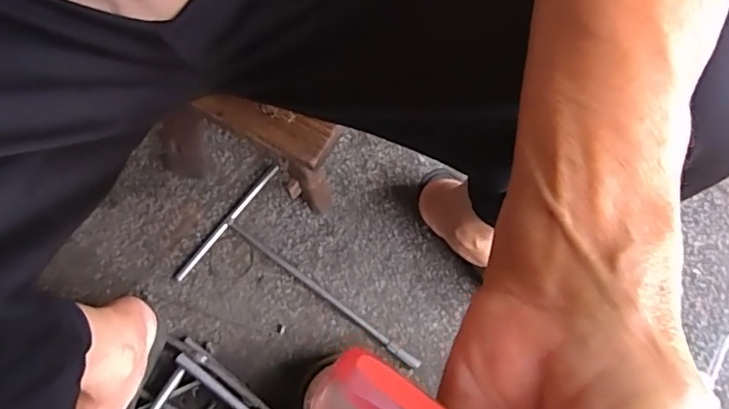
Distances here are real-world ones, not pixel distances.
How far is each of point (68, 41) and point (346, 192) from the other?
0.378m

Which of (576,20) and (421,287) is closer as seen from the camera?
(576,20)

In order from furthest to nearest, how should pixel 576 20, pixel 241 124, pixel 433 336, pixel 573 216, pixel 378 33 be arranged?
pixel 433 336 > pixel 241 124 > pixel 378 33 > pixel 576 20 > pixel 573 216

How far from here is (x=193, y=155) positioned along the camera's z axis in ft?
2.100

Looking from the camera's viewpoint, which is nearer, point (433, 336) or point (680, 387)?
point (680, 387)

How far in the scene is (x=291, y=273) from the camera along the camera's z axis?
0.649 metres

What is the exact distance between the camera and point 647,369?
0.133m

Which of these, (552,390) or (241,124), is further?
(241,124)

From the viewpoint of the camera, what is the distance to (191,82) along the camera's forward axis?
41.9cm

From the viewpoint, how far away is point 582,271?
0.149 metres

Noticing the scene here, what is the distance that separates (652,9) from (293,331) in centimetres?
53.0

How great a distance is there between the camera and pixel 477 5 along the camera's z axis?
31.2 centimetres

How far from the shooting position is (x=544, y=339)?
146 mm

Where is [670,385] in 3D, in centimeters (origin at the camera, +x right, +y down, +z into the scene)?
(7.3, 4.3, 13.1)

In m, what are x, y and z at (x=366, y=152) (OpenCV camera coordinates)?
(0.003, -0.067, 0.698)

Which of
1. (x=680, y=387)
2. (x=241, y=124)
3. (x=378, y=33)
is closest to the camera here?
(x=680, y=387)

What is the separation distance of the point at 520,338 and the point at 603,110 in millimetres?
74

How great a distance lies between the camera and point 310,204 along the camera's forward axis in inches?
25.95

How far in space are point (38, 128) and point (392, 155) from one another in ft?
1.448

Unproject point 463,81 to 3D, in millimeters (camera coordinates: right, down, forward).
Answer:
(58, -72, 316)

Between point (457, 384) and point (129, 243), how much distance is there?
23.17 inches

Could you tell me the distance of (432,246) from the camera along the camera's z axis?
66.1 cm

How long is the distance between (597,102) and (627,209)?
0.036 meters
